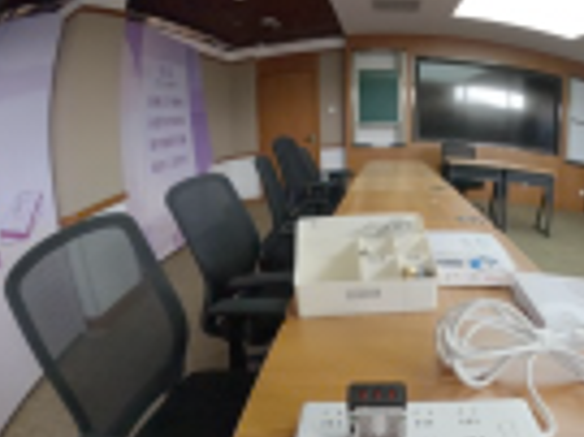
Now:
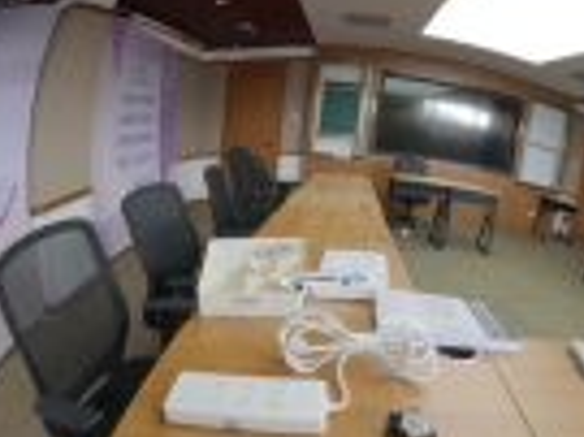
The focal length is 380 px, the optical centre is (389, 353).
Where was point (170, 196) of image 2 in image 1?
[222, 188]
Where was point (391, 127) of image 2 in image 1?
[431, 113]
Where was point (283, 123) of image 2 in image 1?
[320, 116]
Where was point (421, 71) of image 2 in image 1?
[456, 54]
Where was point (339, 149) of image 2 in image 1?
[382, 138]
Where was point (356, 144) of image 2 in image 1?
[400, 132]
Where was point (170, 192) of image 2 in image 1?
[221, 183]
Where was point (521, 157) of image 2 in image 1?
[566, 136]
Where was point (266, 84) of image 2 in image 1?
[297, 79]
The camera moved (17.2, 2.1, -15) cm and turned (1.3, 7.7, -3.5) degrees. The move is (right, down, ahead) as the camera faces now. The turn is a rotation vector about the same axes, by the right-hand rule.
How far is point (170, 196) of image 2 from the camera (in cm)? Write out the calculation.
In image 1: (222, 188)
Lens distortion: too large to triangulate
Estimated depth ≈ 135.1 cm
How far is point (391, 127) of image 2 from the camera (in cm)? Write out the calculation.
In image 1: (431, 113)
Lens distortion: too large to triangulate
Estimated depth ≈ 486.2 cm
